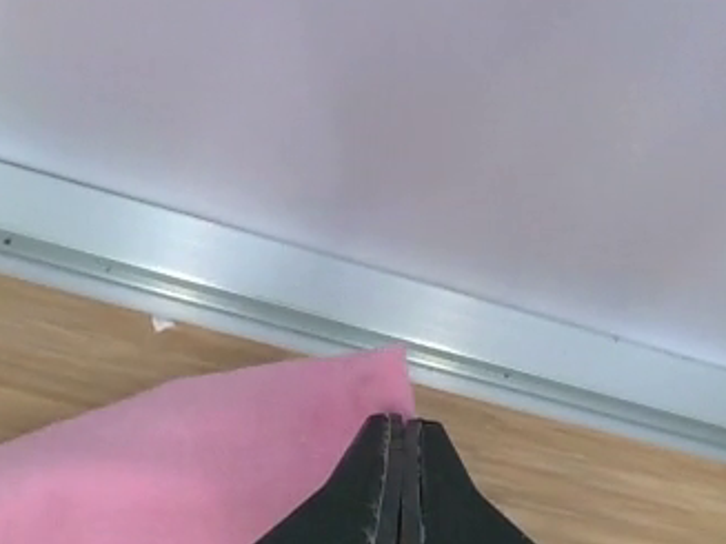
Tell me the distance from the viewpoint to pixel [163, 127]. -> Approx. 9.7 in.
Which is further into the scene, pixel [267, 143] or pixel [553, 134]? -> Pixel [267, 143].
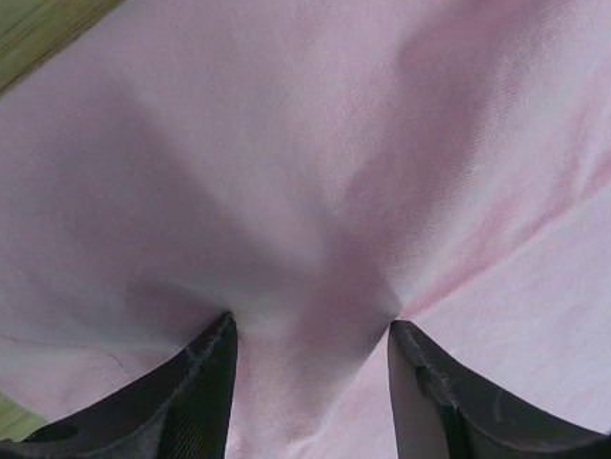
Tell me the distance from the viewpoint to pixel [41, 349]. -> Approx. 5.4 in.
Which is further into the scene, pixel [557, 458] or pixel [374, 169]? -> Pixel [374, 169].
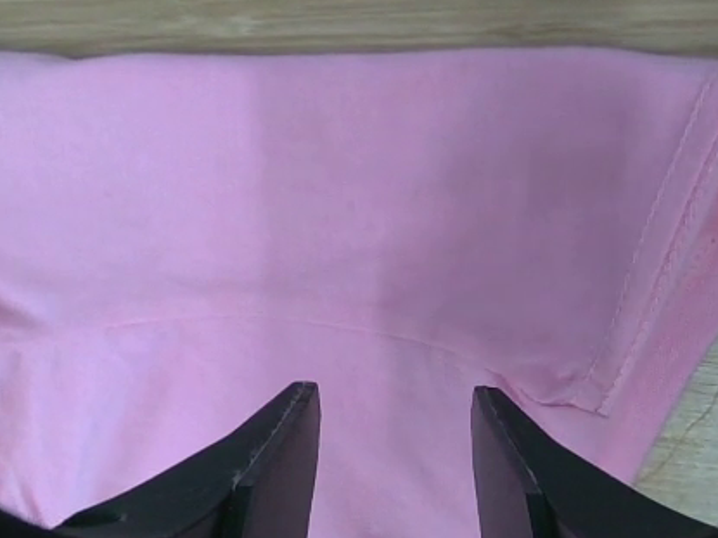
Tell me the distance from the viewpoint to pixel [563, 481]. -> Approx. 3.4 in.
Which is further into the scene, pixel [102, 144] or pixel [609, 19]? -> Pixel [102, 144].
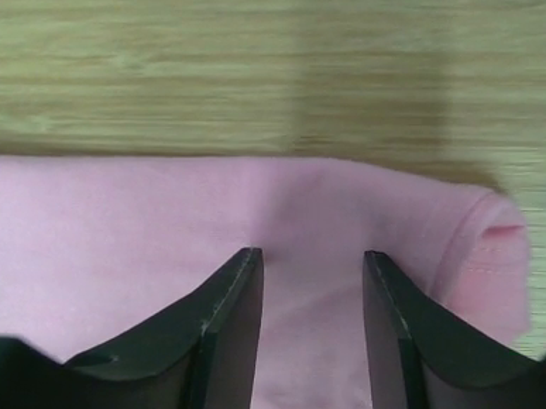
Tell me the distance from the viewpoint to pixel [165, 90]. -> Approx. 6.4 in.
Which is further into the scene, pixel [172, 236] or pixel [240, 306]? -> Pixel [172, 236].
